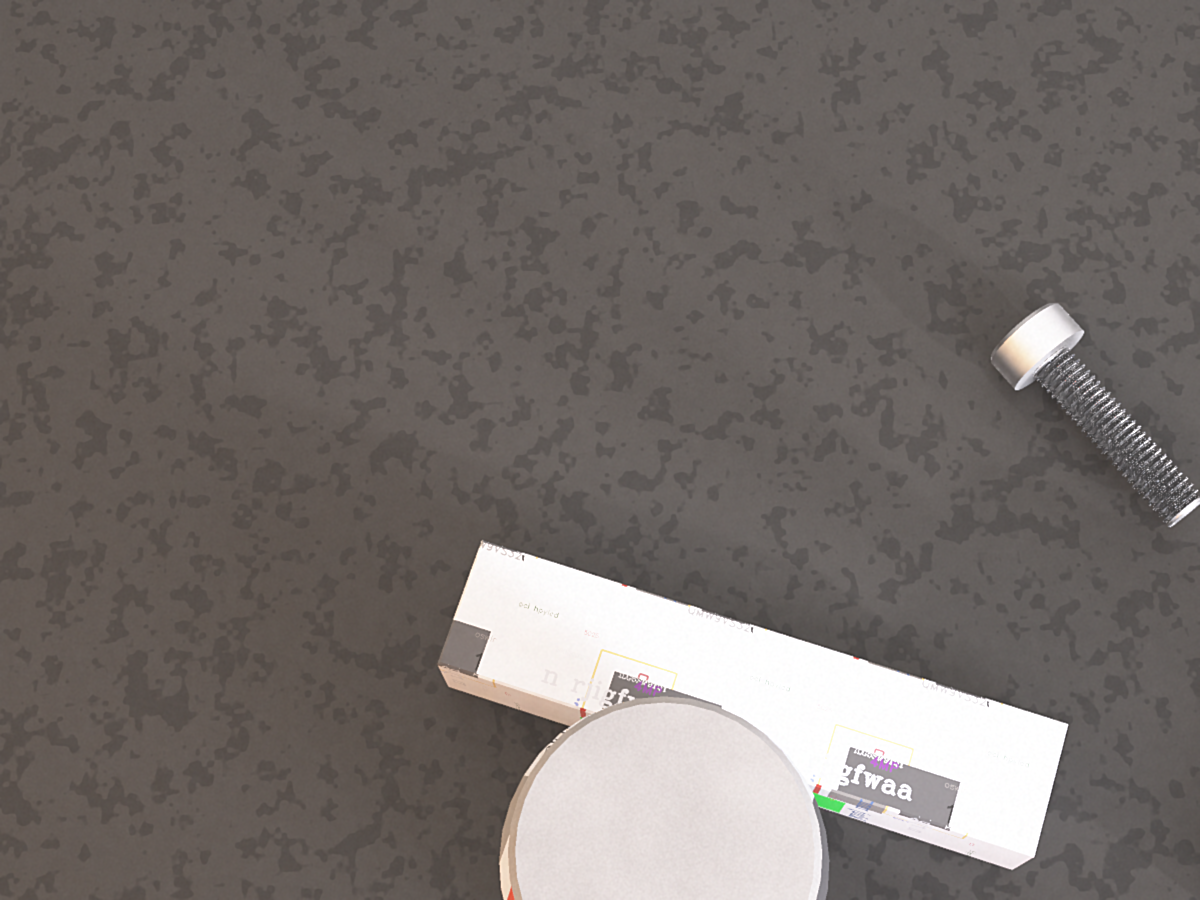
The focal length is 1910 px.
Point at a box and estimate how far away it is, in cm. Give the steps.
Position in the image: (776, 682)
Edge pixels: (457, 608), (1047, 799)
Size in the image = √((1047 − 457)² + (799 − 608)²) = 620 px
Physical size ≈ 19.3 cm
Distance = focal length × physical size / size in the image = 1910 × 19.3 / 620 = 59.5 cm
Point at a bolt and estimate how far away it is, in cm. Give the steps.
Position in the image: (1090, 405)
Edge pixels: (1018, 325), (1187, 513)
Size in the image = √((1187 − 1018)² + (513 − 325)²) = 253 px
Physical size ≈ 8.4 cm
Distance = focal length × physical size / size in the image = 1910 × 8.4 / 253 = 63.4 cm
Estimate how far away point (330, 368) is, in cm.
67.9
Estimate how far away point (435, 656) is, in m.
0.645
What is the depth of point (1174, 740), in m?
0.631
